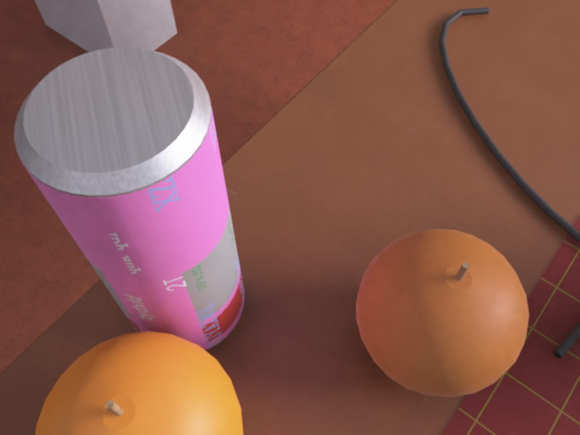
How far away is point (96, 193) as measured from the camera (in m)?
0.137

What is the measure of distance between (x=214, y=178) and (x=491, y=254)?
0.112 meters

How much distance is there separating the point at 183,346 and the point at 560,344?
6.59 inches

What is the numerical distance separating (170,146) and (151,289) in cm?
6.4

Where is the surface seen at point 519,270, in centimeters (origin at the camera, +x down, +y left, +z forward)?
(2.6, -11.2, 27.0)

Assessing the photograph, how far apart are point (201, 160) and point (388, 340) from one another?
0.332 feet

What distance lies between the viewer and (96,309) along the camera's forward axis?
26.0 centimetres

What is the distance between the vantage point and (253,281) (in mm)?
267

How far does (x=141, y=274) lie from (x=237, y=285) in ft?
0.203

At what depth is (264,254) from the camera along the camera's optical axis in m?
0.275

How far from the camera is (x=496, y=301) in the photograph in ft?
0.648

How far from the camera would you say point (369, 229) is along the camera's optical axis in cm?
28.3

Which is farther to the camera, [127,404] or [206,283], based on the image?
[206,283]

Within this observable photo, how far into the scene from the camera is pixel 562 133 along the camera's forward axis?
316 mm

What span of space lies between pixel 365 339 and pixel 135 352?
0.290ft

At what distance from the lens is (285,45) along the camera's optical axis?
1.709m

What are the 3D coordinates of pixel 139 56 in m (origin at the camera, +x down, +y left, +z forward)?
(-0.046, 0.043, 0.158)

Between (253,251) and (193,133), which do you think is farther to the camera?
(253,251)

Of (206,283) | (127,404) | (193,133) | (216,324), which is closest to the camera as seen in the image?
(193,133)

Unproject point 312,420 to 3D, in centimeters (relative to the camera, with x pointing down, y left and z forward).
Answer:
(8.6, -0.9, 23.4)

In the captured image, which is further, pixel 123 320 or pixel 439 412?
pixel 123 320

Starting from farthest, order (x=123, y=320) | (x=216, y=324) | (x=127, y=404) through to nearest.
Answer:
(x=123, y=320) → (x=216, y=324) → (x=127, y=404)

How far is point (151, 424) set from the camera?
171mm
